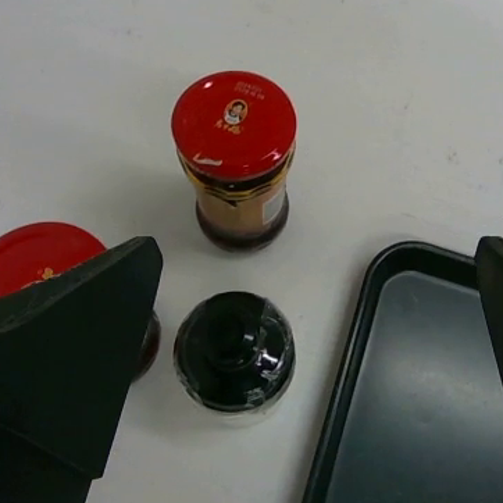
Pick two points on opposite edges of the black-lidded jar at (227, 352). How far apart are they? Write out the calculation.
Physical size: about 5.8 cm
Edges: (174, 352), (293, 352)
Size in pixels = 293 - 174 = 119 px
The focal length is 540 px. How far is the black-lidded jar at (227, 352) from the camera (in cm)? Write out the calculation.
Depth = focal length * physical size / size in pixels = 540 * 5.8 / 119 = 26.3 cm
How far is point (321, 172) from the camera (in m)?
0.43
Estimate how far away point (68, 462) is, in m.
0.10
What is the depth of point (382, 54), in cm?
49.1
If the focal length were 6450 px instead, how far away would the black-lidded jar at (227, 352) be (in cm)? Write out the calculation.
Depth = focal length * physical size / size in pixels = 6450 * 5.8 / 119 = 314.4 cm
